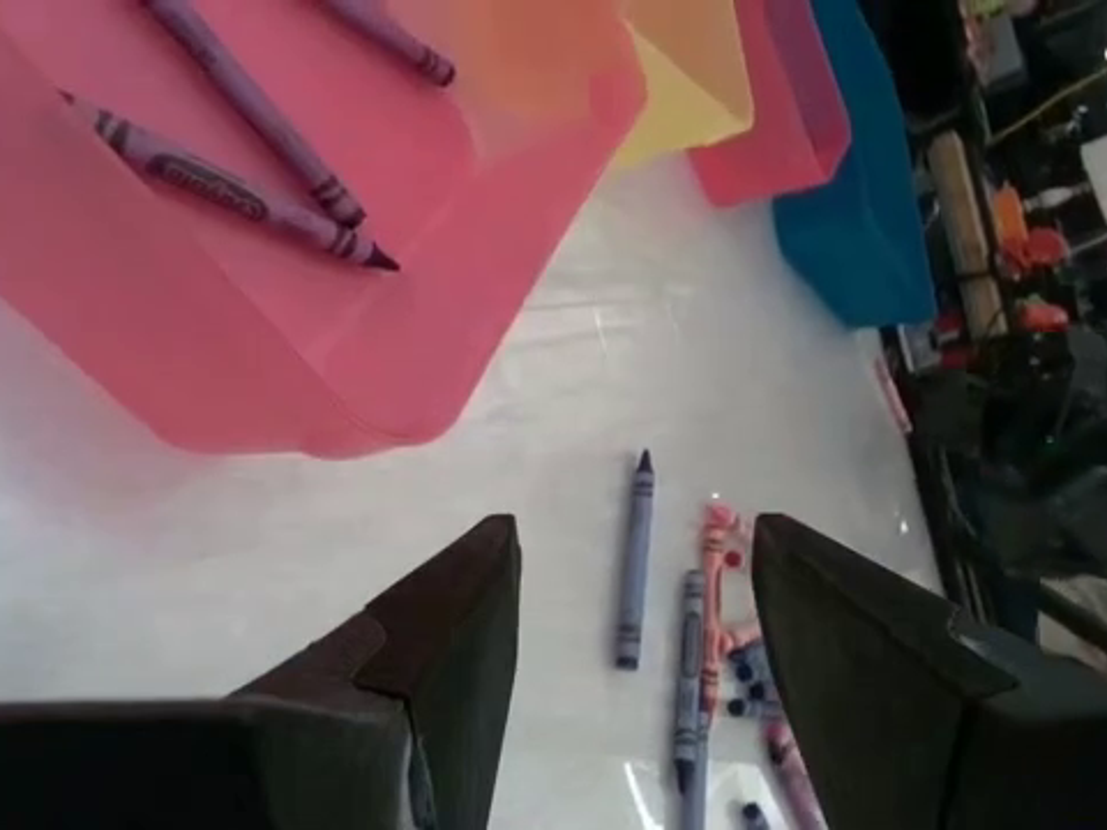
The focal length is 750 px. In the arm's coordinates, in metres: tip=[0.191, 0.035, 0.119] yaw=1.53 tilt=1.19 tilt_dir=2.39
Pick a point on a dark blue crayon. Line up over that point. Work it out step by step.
Dark blue crayon: at (633, 561)
Spot straight below the gripper: (191, 620)
Offset right in the picture: about 0.170 m
Offset up in the picture: about 0.047 m
Picture right, in the arm's axes = (cos(yaw), sin(yaw)) = (cos(1.53), sin(1.53)) = (0.041, 0.999)
Picture up, in the arm's axes = (-sin(yaw), cos(yaw)) = (-0.999, 0.041)
Move = offset right * picture right + offset up * picture up = 0.170 * (0.041, 0.999) + 0.047 * (-0.999, 0.041) = (-0.040, 0.172) m
New position = tip + move = (0.191, 0.035) + (-0.040, 0.172) = (0.151, 0.207) m
Length of the move = sqrt((-0.040)^2 + 0.172^2) = 0.177 m
Lined up before moving (within 0.02 m)? 0.177 >= 0.02, so no
